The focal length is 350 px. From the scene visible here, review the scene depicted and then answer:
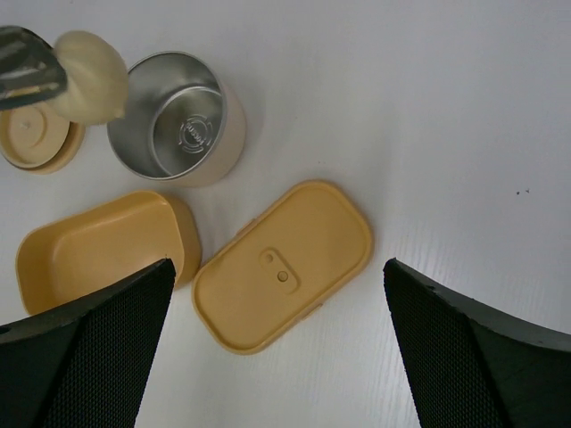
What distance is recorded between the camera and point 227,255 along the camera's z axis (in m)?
0.34

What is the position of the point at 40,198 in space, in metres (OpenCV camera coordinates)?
(-0.286, -0.022, 0.403)

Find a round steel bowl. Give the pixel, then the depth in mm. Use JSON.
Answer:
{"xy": [179, 125], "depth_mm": 361}

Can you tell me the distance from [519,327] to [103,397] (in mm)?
104

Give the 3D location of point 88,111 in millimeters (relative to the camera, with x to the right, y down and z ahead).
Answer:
(-120, -64, 212)

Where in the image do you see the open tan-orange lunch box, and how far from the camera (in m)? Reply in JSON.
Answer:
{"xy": [99, 245], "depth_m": 0.376}

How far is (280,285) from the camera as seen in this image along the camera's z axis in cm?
32.7

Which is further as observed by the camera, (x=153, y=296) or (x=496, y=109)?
(x=496, y=109)

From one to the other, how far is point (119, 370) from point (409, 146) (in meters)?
0.29

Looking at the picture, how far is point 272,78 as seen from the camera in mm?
350

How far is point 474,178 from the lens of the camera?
30.2 cm

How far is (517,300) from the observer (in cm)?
28.9

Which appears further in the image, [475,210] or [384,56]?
[384,56]

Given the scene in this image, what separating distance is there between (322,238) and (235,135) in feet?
0.40

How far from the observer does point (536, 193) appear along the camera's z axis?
29.1cm

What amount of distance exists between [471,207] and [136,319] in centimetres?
28.6

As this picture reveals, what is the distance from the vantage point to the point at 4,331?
0.07 meters

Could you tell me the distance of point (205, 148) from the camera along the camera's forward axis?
1.166ft
